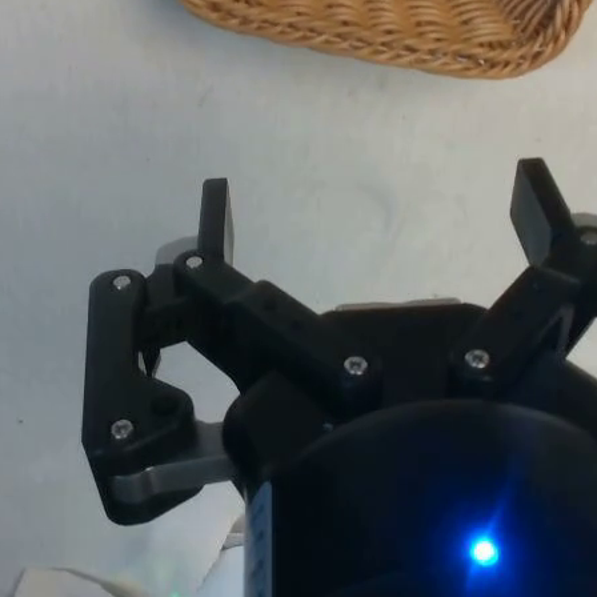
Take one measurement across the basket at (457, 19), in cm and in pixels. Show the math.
Actual size ≈ 16.5 cm
Edge pixels: (207, 20), (580, 20)
Size in the image = 580 − 207 = 373 px
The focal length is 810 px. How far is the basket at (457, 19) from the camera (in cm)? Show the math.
Distance from the camera = focal length × actual size ÷ size in the image = 810 × 16.5 ÷ 373 = 35.8 cm
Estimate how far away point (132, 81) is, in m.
0.447
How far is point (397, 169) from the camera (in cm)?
48.0
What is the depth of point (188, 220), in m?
0.502
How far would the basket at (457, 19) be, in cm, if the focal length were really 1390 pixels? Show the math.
Distance from the camera = focal length × actual size ÷ size in the image = 1390 × 16.5 ÷ 373 = 61.5 cm
